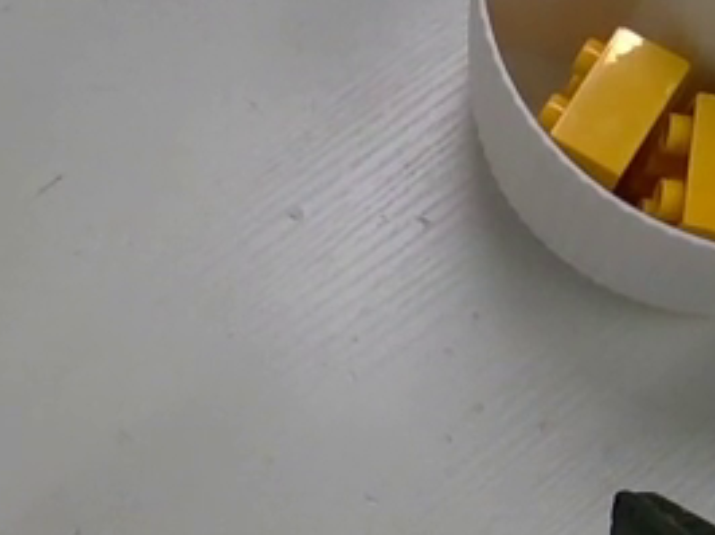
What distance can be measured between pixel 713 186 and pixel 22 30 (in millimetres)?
236

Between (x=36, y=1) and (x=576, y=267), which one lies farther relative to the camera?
(x=36, y=1)

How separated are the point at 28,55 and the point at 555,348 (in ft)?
0.655

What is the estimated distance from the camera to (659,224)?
0.236 m

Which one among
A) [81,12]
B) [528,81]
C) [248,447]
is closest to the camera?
[528,81]

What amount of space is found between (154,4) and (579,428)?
7.76 inches

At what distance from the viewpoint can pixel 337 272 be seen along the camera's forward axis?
1.104 ft

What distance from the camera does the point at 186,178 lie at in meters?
0.347

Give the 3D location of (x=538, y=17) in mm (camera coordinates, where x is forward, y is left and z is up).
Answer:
(283, -47, 64)

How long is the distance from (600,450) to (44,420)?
0.573 feet

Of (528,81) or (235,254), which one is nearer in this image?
(528,81)

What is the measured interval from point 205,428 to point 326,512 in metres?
0.046

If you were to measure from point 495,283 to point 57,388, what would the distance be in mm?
143

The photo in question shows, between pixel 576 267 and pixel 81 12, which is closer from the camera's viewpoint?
pixel 576 267

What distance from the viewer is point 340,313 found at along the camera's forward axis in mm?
333

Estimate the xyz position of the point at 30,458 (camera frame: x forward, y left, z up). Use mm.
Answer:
(328, 104, -61)

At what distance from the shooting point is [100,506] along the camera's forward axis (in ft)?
1.059

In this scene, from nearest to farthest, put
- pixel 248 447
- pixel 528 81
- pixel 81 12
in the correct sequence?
pixel 528 81, pixel 248 447, pixel 81 12

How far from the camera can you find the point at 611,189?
0.827ft

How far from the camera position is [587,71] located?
10.01 inches

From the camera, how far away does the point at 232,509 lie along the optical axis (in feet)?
1.050

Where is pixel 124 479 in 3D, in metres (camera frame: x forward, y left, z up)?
(0.324, 0.073, -0.067)

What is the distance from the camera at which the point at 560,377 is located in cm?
32.4
